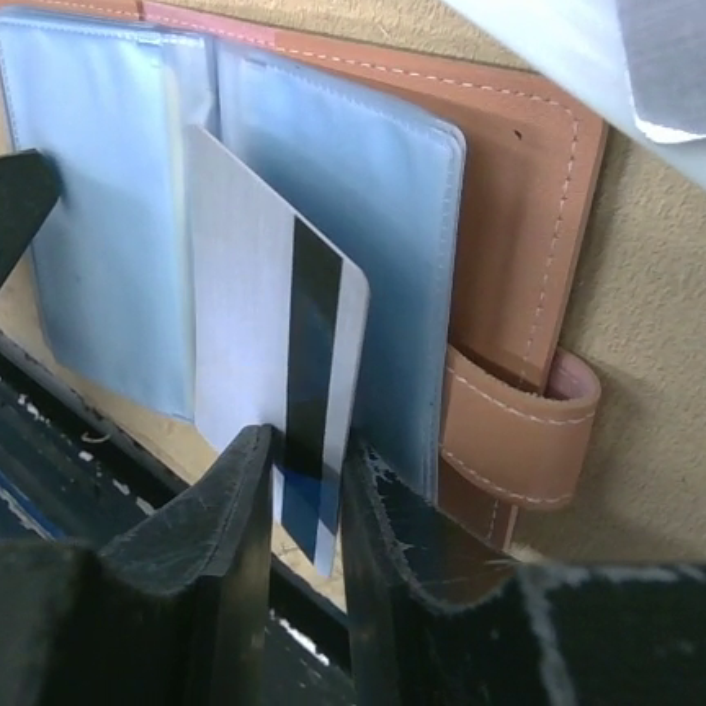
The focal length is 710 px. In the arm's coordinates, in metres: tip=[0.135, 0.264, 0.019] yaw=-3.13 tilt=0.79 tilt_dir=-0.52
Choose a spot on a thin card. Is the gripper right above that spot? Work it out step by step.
Thin card: pixel (281, 293)
Spot straight below the gripper: (345, 424)
Error right in the image ≈ 0.001 m
Error up in the image ≈ 0.038 m
Image right, in the arm's axes = (cos(yaw), sin(yaw)) = (cos(-3.13), sin(-3.13)) = (-1.000, -0.012)
Image up, in the arm's axes = (-sin(yaw), cos(yaw)) = (0.012, -1.000)
Move = error right × image right + error up × image up = 0.001 × (-1.000, -0.012) + 0.038 × (0.012, -1.000) = (-0.001, -0.038) m
Target = tip + move = (0.135, 0.264) + (-0.001, -0.038) = (0.134, 0.226) m
Distance to move = √((-0.001)² + (-0.038)²) = 0.038 m
Lined up (within 0.02 m)? 0.038 ≥ 0.02, so no
